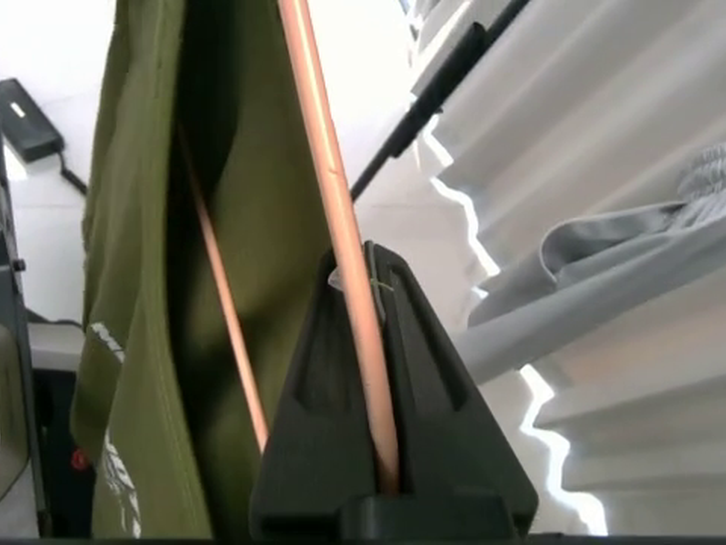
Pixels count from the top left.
1. Which of the spot at pixel (678, 118) and the spot at pixel (590, 477) is the camera farther from?
It's the spot at pixel (590, 477).
2. I need to know if the spot at pixel (578, 43) is closer than 0.7 metres to the camera.
no
3. is the camera less than 2 metres away from the spot at pixel (502, 258)
yes
